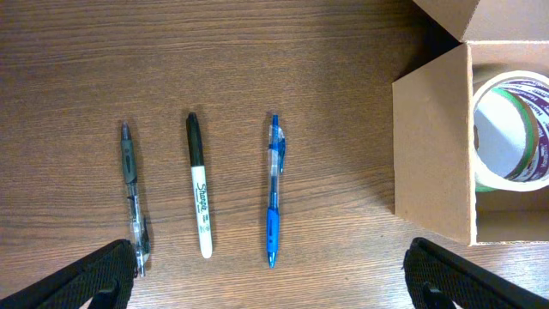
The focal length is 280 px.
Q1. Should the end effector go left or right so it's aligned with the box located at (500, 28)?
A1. Right.

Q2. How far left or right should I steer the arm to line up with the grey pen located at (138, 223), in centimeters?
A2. Left: 12.7 centimeters.

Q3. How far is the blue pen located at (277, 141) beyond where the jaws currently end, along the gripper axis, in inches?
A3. ~6.8 inches.

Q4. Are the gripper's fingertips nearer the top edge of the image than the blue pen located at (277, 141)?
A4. No.

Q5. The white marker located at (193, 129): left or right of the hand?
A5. Left.

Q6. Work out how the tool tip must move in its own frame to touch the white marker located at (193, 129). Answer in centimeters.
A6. Left: 7.6 centimeters, then down: 2.0 centimeters, then forward: 17.3 centimeters.

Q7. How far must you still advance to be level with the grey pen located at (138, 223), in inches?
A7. ~5.3 inches.

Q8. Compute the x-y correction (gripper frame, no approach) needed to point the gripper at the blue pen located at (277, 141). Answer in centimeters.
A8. Right: 0.3 centimeters, then down: 3.2 centimeters.

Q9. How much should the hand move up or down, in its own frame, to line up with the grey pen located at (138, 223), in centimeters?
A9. Down: 9.9 centimeters.

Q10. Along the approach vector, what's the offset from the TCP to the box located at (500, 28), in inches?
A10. ~5.1 inches.

